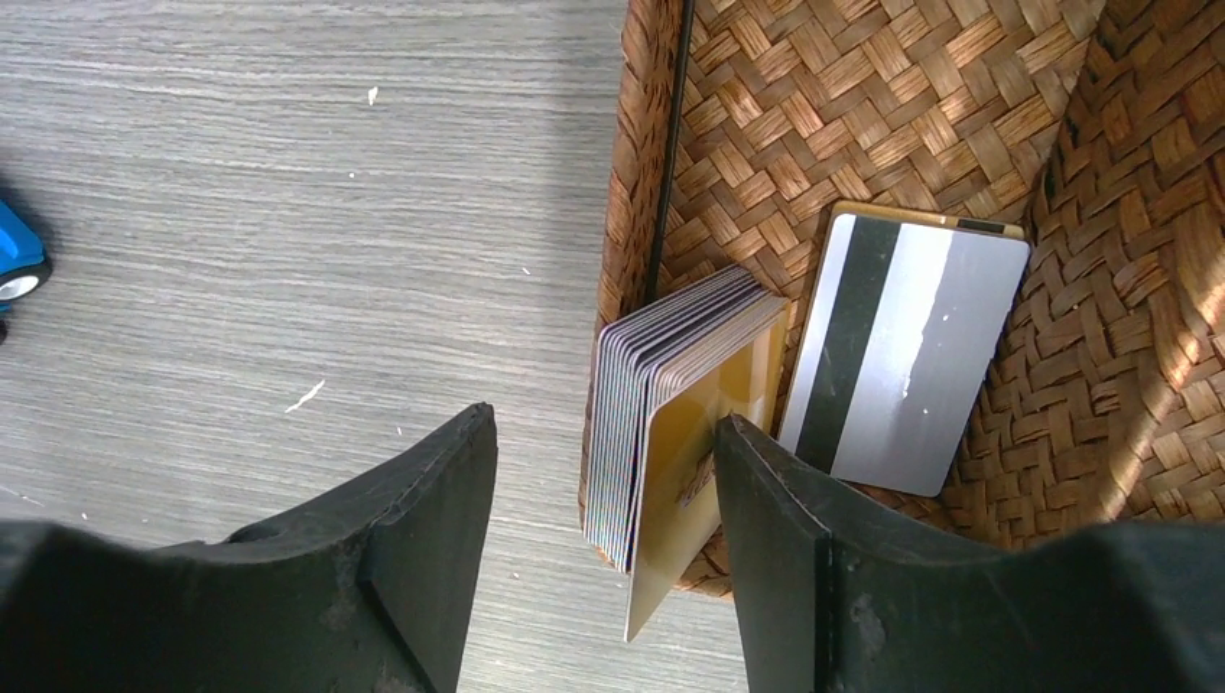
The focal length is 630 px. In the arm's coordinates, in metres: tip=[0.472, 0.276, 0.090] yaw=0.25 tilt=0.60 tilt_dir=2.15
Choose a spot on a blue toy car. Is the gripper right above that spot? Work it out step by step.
Blue toy car: pixel (23, 256)
Spot straight below the gripper: (603, 419)
Error right in the picture ≈ -0.238 m
Error up in the picture ≈ 0.022 m
Picture right, in the arm's axes = (cos(yaw), sin(yaw)) = (cos(0.25), sin(0.25)) = (0.969, 0.247)
Picture up, in the arm's axes = (-sin(yaw), cos(yaw)) = (-0.247, 0.969)
Move = error right × picture right + error up × picture up = -0.238 × (0.969, 0.247) + 0.022 × (-0.247, 0.969) = (-0.236, -0.037) m
Goal = tip + move = (0.472, 0.276) + (-0.236, -0.037) = (0.236, 0.239) m
Distance to move = √((-0.236)² + (-0.037)²) = 0.239 m
Lined up (within 0.02 m)? 0.239 ≥ 0.02, so no
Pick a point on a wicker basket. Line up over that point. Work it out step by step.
Wicker basket: pixel (890, 101)
Spot straight below the gripper: (603, 419)
Error right in the picture ≈ 0.067 m
Error up in the picture ≈ 0.076 m
Picture right, in the arm's axes = (cos(yaw), sin(yaw)) = (cos(0.25), sin(0.25)) = (0.969, 0.247)
Picture up, in the arm's axes = (-sin(yaw), cos(yaw)) = (-0.247, 0.969)
Move = error right × picture right + error up × picture up = 0.067 × (0.969, 0.247) + 0.076 × (-0.247, 0.969) = (0.046, 0.090) m
Goal = tip + move = (0.472, 0.276) + (0.046, 0.090) = (0.518, 0.366) m
Distance to move = √(0.046² + 0.090²) = 0.101 m
Already lined up (within 0.02 m)? 0.101 ≥ 0.02, so no
